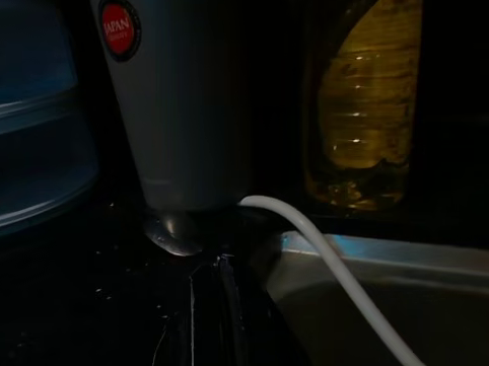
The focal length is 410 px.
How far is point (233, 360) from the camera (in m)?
0.069
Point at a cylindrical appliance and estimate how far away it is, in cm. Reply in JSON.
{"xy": [170, 28], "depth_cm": 29.4}
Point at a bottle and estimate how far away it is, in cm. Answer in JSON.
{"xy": [366, 14], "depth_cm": 28.9}
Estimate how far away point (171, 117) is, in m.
0.323
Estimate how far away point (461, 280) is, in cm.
27.6
